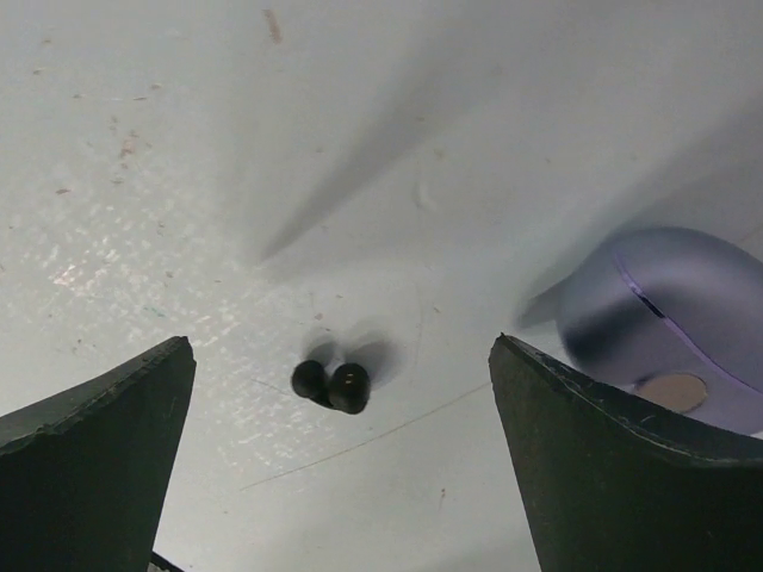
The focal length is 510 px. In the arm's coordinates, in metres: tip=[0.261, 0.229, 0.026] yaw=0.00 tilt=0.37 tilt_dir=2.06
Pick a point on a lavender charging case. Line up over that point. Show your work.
Lavender charging case: pixel (687, 327)
Spot straight below the gripper: (349, 317)
Offset right in the image ~ 0.082 m
Offset up in the image ~ 0.025 m
Image right, in the arm's axes = (cos(yaw), sin(yaw)) = (cos(0.00), sin(0.00)) = (1.000, 0.000)
Image up, in the arm's axes = (-sin(yaw), cos(yaw)) = (0.000, 1.000)
Move = offset right * image right + offset up * image up = 0.082 * (1.000, 0.000) + 0.025 * (0.000, 1.000) = (0.082, 0.025) m
New position = tip + move = (0.261, 0.229) + (0.082, 0.025) = (0.343, 0.254) m
Length of the move = sqrt(0.082**2 + 0.025**2) = 0.086 m
Lined up already (within 0.02 m)? 0.086 >= 0.02, so no
